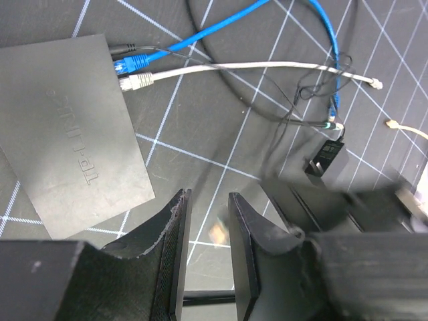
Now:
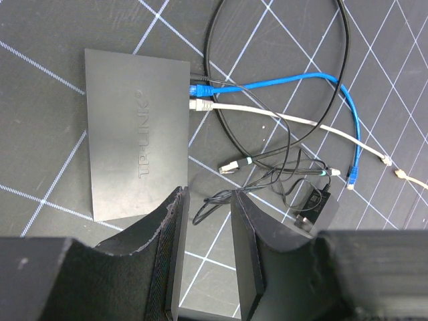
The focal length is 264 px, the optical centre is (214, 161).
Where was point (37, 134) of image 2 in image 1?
out of view
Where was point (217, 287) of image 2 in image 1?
[212, 265]
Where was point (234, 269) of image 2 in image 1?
[228, 247]
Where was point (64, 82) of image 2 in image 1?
out of view
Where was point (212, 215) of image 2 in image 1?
[197, 199]
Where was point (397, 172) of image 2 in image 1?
[389, 123]
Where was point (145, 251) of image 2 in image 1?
on the gripper
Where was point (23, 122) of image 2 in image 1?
out of view
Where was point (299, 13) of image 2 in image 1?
out of view
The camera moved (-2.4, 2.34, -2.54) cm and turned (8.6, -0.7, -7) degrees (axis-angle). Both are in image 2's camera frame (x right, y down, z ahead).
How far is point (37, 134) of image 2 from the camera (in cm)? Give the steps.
In image 1: out of view, so can't triangulate
Depth by eye ≈ 23.6 cm
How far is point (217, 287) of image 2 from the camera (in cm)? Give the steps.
In image 1: (212, 265)
Lens distortion: small
Corrected for the turn = (212, 265) rotated by (-8.6, 0.7, 7) degrees = (199, 313)
Disparity in y = 313 − 287 = 26 px
Pixels from centre = 313 − 161 = 152 px
Depth = (focal length × move down − pixels from centre × move ahead) / disparity = (264 × 2.34 − 152 × (-2.54)) / 26 = (617.76 − (-386.08)) / 26 = 1003.84 / 26 = 38.6 cm
